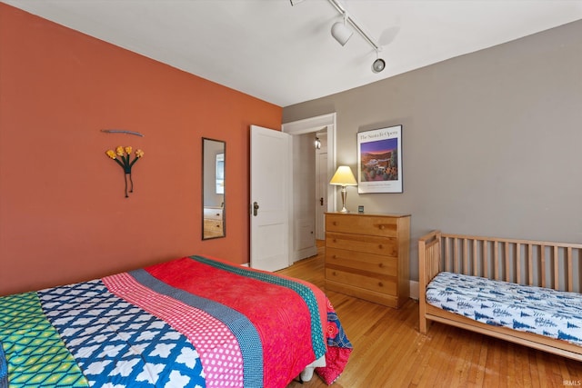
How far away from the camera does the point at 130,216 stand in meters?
2.52

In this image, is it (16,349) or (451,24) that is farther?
(451,24)

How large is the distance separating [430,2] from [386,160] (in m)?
1.57

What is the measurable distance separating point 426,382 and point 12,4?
397cm

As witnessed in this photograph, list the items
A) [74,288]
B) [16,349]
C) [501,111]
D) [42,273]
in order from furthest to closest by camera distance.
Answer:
[501,111] > [42,273] > [74,288] > [16,349]

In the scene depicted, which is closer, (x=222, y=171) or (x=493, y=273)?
(x=493, y=273)

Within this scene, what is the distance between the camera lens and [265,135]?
12.3ft

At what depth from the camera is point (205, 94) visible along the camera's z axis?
10.4 feet

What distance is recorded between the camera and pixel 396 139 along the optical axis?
9.85ft

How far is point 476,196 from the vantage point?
252cm

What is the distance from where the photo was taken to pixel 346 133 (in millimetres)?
3469

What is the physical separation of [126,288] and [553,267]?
3.33 metres

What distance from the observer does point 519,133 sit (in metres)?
2.32

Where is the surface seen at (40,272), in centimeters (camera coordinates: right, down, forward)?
(-198, 62, 202)

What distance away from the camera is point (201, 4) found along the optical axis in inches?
75.7

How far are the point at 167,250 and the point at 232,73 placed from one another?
2165 mm

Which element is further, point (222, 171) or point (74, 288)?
point (222, 171)

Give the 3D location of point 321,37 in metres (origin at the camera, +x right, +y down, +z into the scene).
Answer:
(0.28, -1.42, 2.33)

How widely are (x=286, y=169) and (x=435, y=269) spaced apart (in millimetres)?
2424

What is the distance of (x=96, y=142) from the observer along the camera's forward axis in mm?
2320

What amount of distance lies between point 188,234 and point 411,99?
118 inches

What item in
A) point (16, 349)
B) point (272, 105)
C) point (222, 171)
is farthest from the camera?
point (272, 105)

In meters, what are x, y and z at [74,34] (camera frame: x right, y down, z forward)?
(-1.87, -1.37, 2.21)
